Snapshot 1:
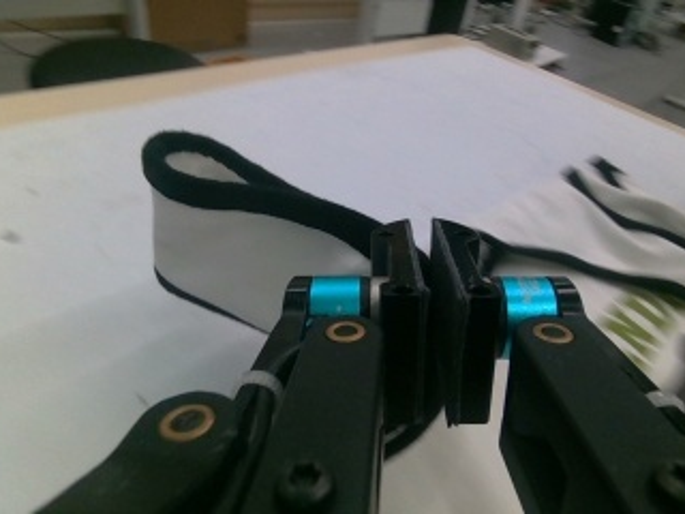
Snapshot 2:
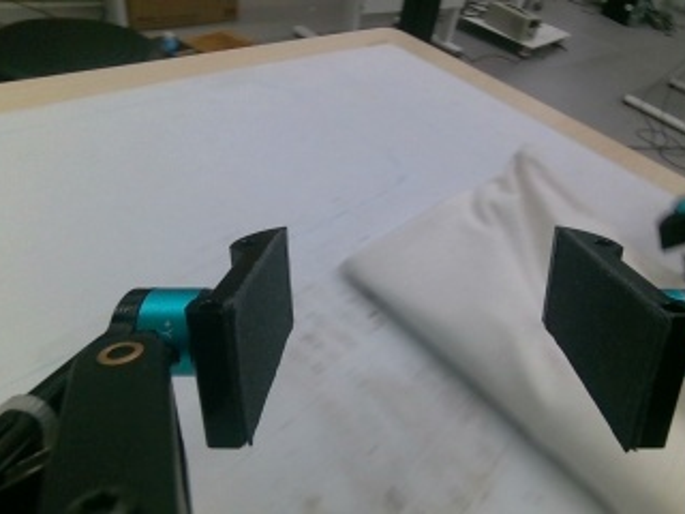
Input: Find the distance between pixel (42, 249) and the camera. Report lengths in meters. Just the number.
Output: 0.245
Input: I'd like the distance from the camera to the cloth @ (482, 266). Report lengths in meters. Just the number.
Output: 0.279
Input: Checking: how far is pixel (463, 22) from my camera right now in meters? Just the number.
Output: 2.916
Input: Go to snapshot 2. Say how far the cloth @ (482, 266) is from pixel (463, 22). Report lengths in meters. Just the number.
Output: 3.116
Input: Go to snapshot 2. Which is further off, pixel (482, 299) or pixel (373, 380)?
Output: pixel (482, 299)
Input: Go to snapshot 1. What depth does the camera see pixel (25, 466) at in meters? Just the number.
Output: 0.134
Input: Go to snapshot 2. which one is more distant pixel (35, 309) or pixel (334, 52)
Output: pixel (334, 52)
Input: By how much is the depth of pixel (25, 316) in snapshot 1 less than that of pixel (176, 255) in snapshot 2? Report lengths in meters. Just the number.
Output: 0.084
